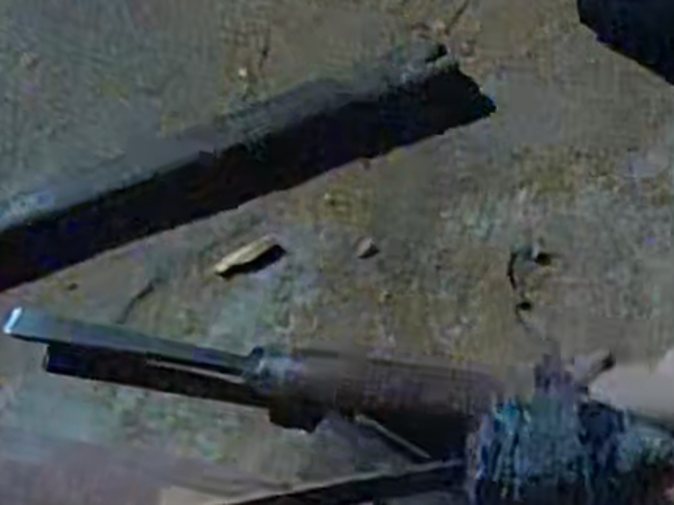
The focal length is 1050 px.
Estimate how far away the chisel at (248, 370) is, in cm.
50.7
